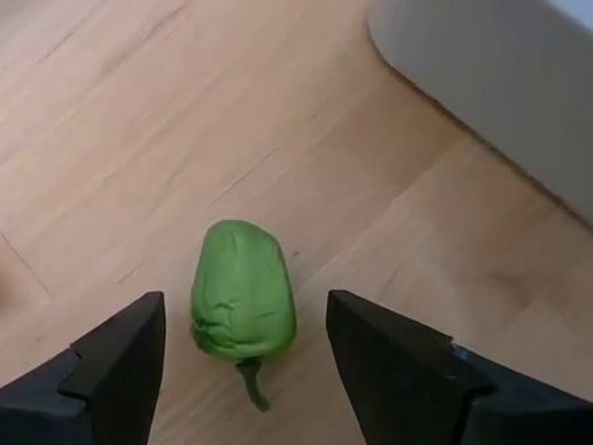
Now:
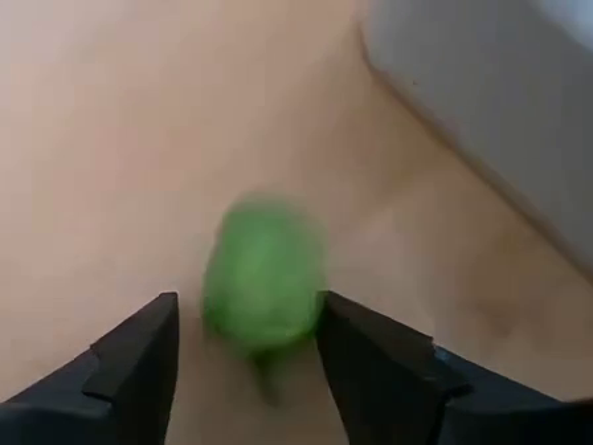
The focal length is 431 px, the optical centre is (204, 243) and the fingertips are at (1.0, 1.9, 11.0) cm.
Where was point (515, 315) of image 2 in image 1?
[536, 283]
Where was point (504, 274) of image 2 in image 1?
[522, 244]
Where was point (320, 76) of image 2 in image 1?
[333, 74]
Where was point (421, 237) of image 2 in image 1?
[438, 216]
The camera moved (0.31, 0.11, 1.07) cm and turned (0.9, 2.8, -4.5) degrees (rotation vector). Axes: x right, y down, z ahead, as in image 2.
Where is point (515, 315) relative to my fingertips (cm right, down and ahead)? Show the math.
Match in image 1: (536, 283)
Lens distortion: small
Corrected for the turn = (536, 283) rotated by (-0.9, -2.8, 4.5) degrees = (500, 313)
Parallax in x = 500 − 515 = -15 px
Pixels from centre = 500 − 204 = 296 px
Depth = (focal length × move right − pixels from centre × move ahead) / parallax = (431 × 0.31 − 296 × 1.07) / (-15) = (133.61 − 316.72) / (-15) = -183.11 / (-15) = 12.2 cm
Right of the camera = (x − centre x) × depth / focal length = (515 − 204) × 12.2 / 431 = 8.8 cm
Down from the camera = (y − centre y) × depth / focal length = (315 − 243) × 12.2 / 431 = 2.0 cm
From the fingertips = (right, down, depth) − fingertips = (8.8, 2.0, 12.2) − (1.0, 1.9, 11.0) = (7.8, 0.1, 1.2) cm
Between the fingers? no
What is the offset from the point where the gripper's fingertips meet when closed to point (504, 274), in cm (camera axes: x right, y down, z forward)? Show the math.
Match in image 1: (522, 244)
Lens distortion: small
Corrected for the turn = (522, 244) rotated by (-0.9, -2.8, 4.5) degrees = (490, 274)
Parallax in x = 490 − 504 = -14 px
Pixels from centre = 490 − 204 = 286 px
Depth = (focal length × move right − pixels from centre × move ahead) / parallax = (431 × 0.31 − 286 × 1.07) / (-14) = (133.61 − 306.02) / (-14) = -172.41 / (-14) = 12.3 cm
Right of the camera = (x − centre x) × depth / focal length = (504 − 204) × 12.3 / 431 = 8.6 cm
Down from the camera = (y − centre y) × depth / focal length = (274 − 243) × 12.3 / 431 = 0.9 cm
From the fingertips = (right, down, depth) − fingertips = (8.6, 0.9, 12.3) − (1.0, 1.9, 11.0) = (7.6, -1.0, 1.3) cm
Between the fingers? no
